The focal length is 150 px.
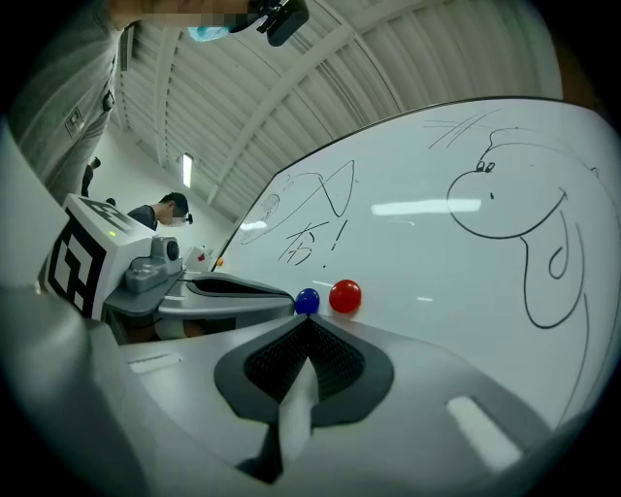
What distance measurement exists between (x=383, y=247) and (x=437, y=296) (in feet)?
0.209

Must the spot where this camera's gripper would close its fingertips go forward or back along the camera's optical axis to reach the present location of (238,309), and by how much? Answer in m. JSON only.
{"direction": "back", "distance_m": 0.021}

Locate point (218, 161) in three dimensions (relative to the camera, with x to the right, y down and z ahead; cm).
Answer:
(-159.7, -146.6, 209.2)

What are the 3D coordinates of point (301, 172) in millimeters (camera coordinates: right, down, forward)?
(-28, -217, 404)

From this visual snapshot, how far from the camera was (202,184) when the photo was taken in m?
2.778

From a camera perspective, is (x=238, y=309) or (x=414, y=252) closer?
(x=238, y=309)

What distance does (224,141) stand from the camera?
1.712m

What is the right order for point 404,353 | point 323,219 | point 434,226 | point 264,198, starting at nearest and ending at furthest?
point 404,353
point 434,226
point 323,219
point 264,198

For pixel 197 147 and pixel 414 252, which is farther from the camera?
pixel 197 147

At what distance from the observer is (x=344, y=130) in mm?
1278

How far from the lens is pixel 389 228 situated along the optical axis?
0.138m

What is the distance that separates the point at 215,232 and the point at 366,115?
3830 mm

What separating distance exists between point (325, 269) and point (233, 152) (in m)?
2.556

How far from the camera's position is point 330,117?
1.205m

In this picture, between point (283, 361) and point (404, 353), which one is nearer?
point (404, 353)

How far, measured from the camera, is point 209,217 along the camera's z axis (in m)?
3.240

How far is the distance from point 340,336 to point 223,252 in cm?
47.1

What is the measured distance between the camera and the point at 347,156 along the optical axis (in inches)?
11.18

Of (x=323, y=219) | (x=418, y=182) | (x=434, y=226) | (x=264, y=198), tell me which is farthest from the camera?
(x=264, y=198)

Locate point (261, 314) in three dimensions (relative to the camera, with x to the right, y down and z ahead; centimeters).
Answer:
(-3.5, 4.8, 9.5)

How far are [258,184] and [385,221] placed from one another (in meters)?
2.703

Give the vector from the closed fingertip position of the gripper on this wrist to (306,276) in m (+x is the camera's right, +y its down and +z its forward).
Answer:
(0.001, -0.017, 0.065)

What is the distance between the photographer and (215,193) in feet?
9.661

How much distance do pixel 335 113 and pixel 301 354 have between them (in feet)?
5.800

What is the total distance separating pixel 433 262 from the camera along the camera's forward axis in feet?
0.317

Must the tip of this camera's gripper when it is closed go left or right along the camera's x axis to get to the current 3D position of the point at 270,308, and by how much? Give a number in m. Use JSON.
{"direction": "left", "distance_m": 0.022}

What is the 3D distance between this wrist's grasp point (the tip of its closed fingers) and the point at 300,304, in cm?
3.2
